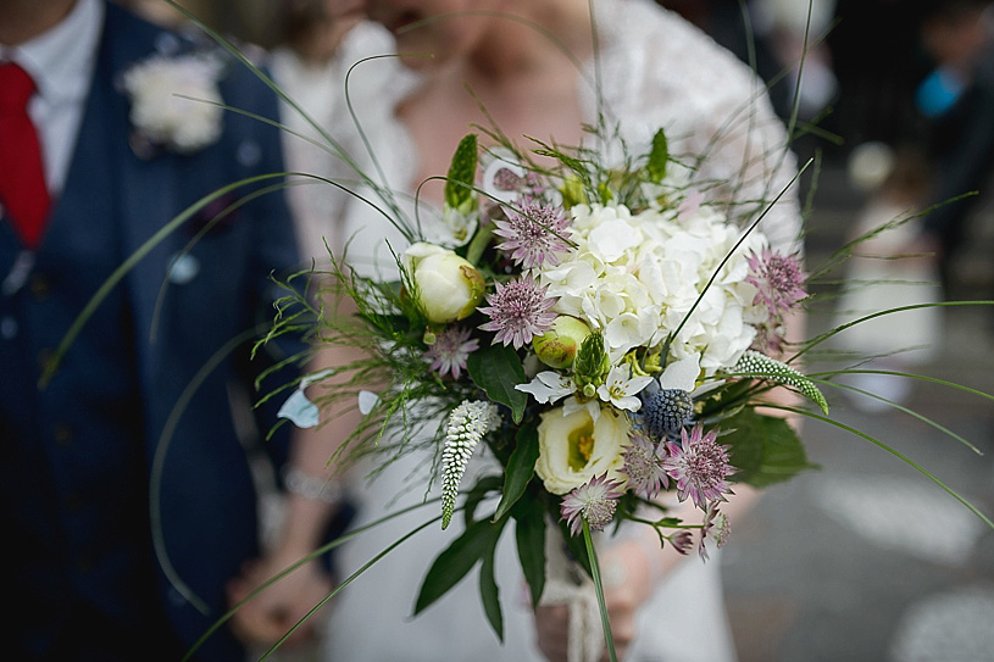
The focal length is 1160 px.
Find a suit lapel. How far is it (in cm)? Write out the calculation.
Pixel: (128, 178)
Opposite edges: (106, 6), (150, 405)
Span in pixels = √((150 − 106)² + (405 − 6)²) = 401 px
Real span ≈ 34.6 cm
Depth = focal length × real span ÷ span in pixels = 1160 × 34.6 ÷ 401 = 100.1 cm
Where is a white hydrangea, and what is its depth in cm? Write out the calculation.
Pixel: (659, 281)
Opposite edges: (564, 254), (761, 312)
Span in pixels = √((761 − 564)² + (312 − 254)²) = 205 px
Real span ≈ 12.5 cm
Depth = focal length × real span ÷ span in pixels = 1160 × 12.5 ÷ 205 = 70.7 cm
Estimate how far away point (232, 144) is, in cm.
105.1
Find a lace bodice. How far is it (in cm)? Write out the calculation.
Pixel: (609, 90)
Opposite edges: (301, 160), (766, 98)
Span in pixels = √((766 − 301)² + (160 − 98)²) = 469 px
Real span ≈ 41.5 cm
Depth = focal length × real span ÷ span in pixels = 1160 × 41.5 ÷ 469 = 102.6 cm
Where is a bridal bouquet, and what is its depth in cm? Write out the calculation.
Pixel: (566, 355)
Opposite edges: (303, 384), (781, 335)
Span in pixels = √((781 − 303)² + (384 − 335)²) = 481 px
Real span ≈ 29.5 cm
Depth = focal length × real span ÷ span in pixels = 1160 × 29.5 ÷ 481 = 71.1 cm
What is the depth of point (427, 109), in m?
1.12
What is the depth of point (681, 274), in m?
0.70
